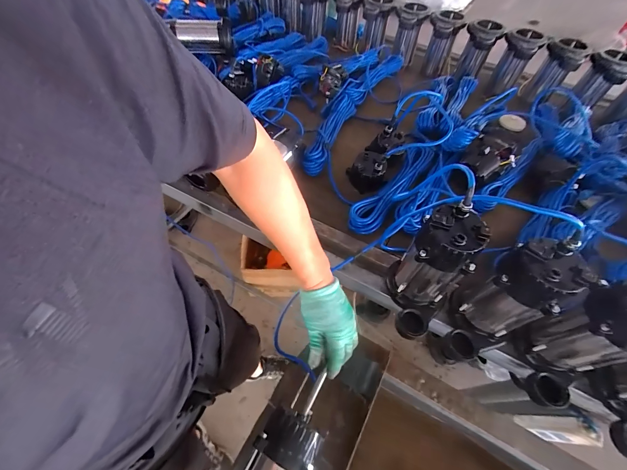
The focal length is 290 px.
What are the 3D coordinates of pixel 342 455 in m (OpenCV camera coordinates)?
(0.048, 0.358, 0.466)

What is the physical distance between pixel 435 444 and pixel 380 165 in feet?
2.012

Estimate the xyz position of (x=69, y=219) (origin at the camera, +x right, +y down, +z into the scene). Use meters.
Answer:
(-0.151, -0.009, 0.178)

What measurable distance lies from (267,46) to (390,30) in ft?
1.658

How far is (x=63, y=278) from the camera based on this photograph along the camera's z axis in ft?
0.579

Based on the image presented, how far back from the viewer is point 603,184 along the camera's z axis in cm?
72.5

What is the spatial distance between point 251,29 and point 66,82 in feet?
4.731

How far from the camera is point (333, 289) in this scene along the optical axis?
0.465 meters

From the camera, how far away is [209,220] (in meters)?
1.437

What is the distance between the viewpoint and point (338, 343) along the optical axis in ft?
1.449

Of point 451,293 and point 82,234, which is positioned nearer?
point 82,234

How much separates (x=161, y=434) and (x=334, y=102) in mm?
941

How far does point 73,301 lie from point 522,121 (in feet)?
3.841

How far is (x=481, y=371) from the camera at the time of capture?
3.948 feet

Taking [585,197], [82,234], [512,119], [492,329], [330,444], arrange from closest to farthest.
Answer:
[82,234]
[330,444]
[492,329]
[585,197]
[512,119]

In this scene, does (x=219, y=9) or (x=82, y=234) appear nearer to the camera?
(x=82, y=234)

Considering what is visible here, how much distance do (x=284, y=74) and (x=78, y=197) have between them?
101.4 centimetres

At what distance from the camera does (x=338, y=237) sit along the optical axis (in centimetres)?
69.7

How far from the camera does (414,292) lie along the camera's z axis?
0.567 m

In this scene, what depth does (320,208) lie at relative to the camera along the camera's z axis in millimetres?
738

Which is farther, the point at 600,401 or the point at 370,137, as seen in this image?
the point at 370,137

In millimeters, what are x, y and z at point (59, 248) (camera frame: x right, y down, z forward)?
(-154, 8, 175)

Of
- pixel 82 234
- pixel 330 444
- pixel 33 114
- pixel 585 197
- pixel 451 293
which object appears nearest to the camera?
pixel 33 114
